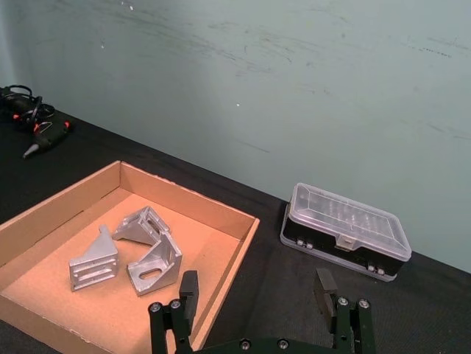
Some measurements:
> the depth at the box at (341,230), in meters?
roughly 0.357 meters
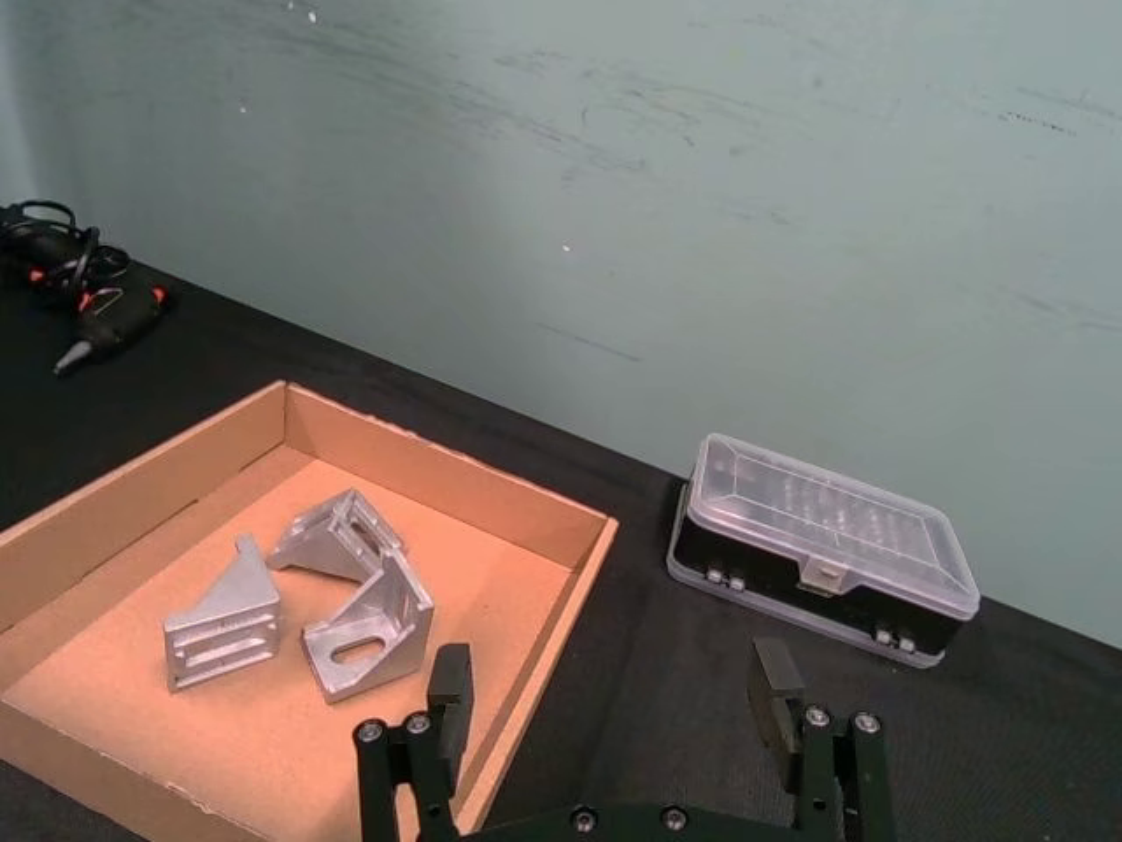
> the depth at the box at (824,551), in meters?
roughly 0.357 meters
